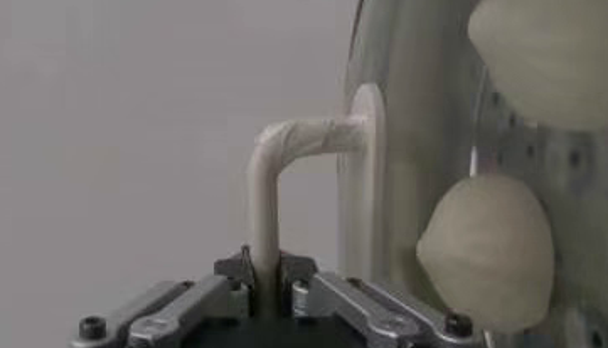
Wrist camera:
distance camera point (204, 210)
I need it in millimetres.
507 mm from the camera.
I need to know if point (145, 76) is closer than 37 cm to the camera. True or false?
false
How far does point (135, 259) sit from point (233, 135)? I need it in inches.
roughly 5.7 in
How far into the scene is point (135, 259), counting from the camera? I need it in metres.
0.485 m, roughly.
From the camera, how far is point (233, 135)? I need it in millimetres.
525 mm or so.
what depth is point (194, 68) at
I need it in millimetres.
Depth: 529 mm.
